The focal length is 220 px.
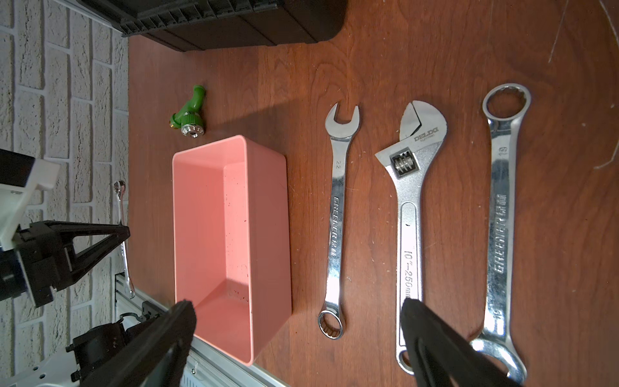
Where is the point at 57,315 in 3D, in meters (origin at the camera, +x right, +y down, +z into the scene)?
(-0.636, 0.301, 0.563)

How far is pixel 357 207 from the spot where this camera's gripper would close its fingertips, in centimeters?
16.6

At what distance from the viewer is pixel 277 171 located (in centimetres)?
28.2

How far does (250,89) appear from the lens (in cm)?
34.3

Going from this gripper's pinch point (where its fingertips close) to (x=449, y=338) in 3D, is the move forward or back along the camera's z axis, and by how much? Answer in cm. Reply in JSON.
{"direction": "back", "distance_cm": 2.6}

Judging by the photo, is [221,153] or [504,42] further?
[221,153]

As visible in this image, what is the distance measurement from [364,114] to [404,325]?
0.654ft

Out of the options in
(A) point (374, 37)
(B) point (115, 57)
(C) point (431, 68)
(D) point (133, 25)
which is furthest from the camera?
(B) point (115, 57)

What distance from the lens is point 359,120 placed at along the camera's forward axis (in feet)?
0.792

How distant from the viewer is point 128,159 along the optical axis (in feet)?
2.027

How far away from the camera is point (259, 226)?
24.1cm

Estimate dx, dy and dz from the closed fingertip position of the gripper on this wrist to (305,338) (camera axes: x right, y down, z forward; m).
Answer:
(0.003, 0.130, 0.191)

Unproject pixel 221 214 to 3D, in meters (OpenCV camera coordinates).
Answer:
(-0.137, 0.036, 0.369)

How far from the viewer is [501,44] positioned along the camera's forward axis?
0.584 feet

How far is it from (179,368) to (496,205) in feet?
0.757

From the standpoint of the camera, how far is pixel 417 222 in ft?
0.676

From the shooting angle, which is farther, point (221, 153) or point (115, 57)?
point (115, 57)

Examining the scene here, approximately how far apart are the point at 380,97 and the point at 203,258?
1.056ft

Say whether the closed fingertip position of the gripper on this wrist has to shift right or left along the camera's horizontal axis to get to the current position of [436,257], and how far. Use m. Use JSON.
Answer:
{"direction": "right", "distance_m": 0.125}

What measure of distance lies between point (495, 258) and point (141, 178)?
0.700 m

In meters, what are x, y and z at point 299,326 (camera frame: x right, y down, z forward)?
(-0.003, 0.169, 0.291)

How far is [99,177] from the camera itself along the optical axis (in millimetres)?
614

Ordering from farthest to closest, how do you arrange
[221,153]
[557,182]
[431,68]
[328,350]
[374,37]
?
1. [221,153]
2. [328,350]
3. [374,37]
4. [431,68]
5. [557,182]

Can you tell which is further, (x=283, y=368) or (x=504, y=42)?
(x=283, y=368)

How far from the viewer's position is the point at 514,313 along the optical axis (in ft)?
0.569

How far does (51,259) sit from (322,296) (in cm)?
31.9

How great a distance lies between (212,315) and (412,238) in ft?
0.951
